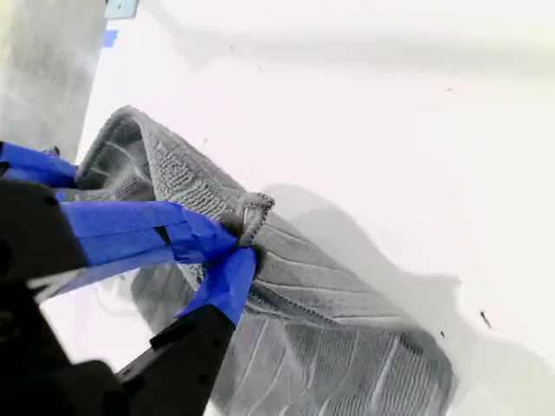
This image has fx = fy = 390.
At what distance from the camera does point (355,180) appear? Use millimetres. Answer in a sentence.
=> The distance from the camera to point (355,180) is 245 mm.
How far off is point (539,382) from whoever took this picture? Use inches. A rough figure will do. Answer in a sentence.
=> The camera is separated from point (539,382) by 7 in.
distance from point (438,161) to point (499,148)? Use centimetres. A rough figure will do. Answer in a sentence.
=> A string stretched from point (438,161) to point (499,148) would measure 3 cm.
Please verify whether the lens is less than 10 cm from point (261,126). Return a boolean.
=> false
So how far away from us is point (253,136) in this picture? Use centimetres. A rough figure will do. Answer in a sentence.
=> The depth of point (253,136) is 30 cm.
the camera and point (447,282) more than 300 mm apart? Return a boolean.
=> false
